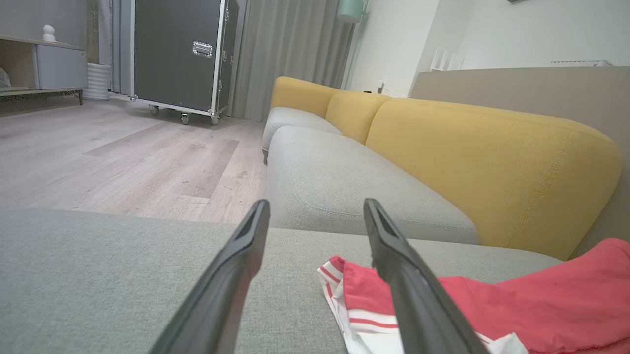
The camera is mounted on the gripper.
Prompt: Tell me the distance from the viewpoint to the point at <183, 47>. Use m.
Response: It's 2.000 metres away.

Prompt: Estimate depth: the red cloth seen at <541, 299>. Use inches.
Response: 10.1 inches.

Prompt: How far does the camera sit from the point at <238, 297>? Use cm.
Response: Roughly 6.7 centimetres from the viewpoint.

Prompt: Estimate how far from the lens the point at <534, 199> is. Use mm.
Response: I'd estimate 607 millimetres.

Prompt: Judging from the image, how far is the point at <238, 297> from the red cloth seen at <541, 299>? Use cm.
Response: That's roughly 34.9 centimetres.

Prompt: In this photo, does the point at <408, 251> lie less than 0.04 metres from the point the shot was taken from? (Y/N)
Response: N

